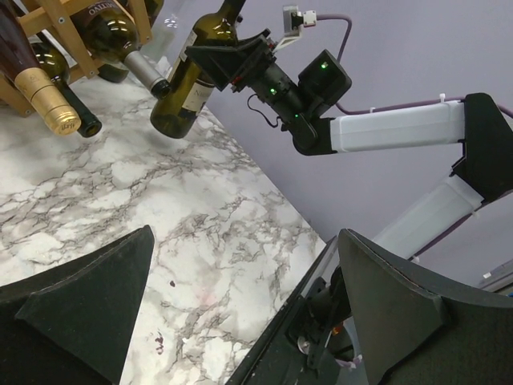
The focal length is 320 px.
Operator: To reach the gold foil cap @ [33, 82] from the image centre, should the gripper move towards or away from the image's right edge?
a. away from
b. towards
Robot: a
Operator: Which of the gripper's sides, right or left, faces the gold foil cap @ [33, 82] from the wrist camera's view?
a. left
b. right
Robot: a
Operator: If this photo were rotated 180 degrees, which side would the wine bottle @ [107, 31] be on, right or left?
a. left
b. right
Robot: b
